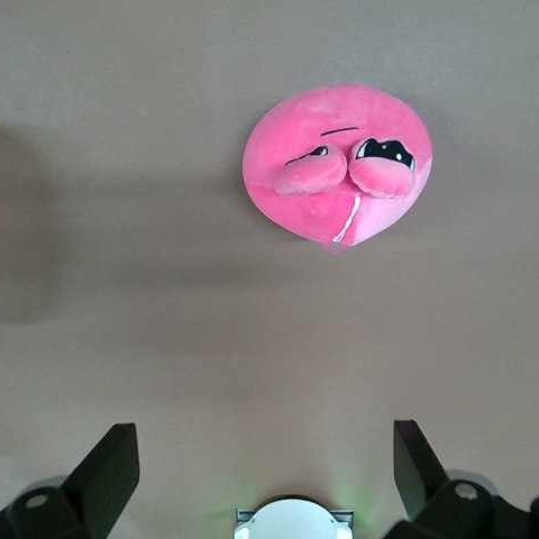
**Does the hot-pink toy at x=338, y=160 appear on the right-hand side relative to the gripper?
Options: Yes | No**
Yes

**Up or down from the gripper's aim in the wrist cam: how far to the hot-pink toy at x=338, y=160?
Options: down: 12.5 centimetres | up: 12.5 centimetres**
up: 12.5 centimetres

**How much further along its pointing direction must the tool tip go to reach the level of the hot-pink toy at x=338, y=160?
Options: 10.0 centimetres | 18.8 centimetres**
18.8 centimetres

